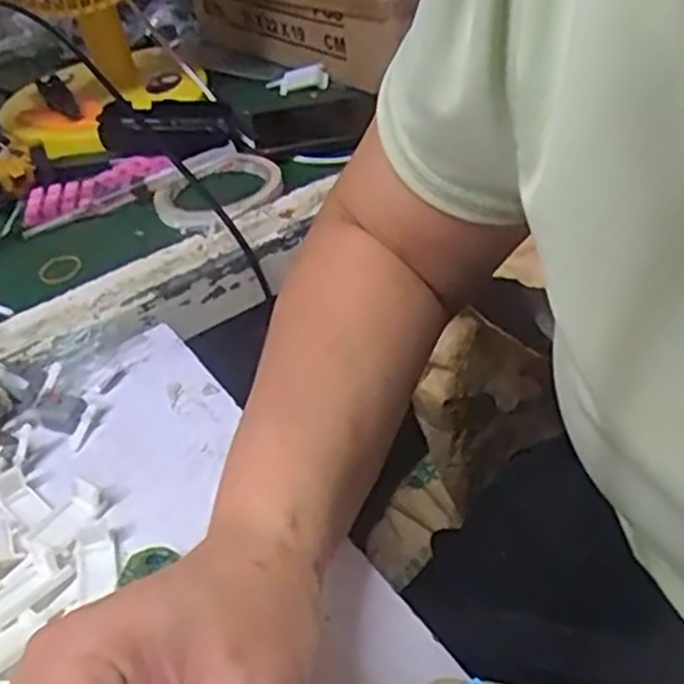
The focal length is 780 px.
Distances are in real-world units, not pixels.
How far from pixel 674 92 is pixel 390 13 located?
472 mm

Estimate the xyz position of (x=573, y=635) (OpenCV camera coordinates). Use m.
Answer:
(0.106, 0.135, 0.356)

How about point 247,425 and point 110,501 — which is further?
point 110,501

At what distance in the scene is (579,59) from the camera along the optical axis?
25.1 cm

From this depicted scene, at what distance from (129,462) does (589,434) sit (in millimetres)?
238

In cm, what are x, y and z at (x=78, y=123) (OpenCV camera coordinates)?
(-22.5, -18.6, 66.5)

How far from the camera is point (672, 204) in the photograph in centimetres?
23.0

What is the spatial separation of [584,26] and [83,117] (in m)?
0.529

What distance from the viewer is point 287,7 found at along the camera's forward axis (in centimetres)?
70.6

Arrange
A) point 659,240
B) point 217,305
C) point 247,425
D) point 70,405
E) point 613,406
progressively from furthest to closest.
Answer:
1. point 217,305
2. point 70,405
3. point 247,425
4. point 613,406
5. point 659,240

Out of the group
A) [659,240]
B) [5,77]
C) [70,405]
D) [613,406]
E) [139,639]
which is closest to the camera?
[139,639]

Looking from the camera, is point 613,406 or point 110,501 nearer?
point 613,406

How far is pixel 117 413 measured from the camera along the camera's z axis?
0.436 metres

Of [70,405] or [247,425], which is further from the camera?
[70,405]

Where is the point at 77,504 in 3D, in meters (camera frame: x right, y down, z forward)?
(-0.131, 0.080, 0.379)

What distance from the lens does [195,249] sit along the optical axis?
52.8 cm

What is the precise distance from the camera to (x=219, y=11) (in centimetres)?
80.0

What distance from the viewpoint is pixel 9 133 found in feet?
2.205

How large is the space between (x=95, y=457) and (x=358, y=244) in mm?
182

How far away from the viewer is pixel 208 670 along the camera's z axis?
7.73 inches

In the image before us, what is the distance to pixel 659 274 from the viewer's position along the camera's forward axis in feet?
0.766

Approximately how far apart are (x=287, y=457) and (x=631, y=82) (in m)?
0.163

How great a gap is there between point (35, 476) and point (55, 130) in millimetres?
361
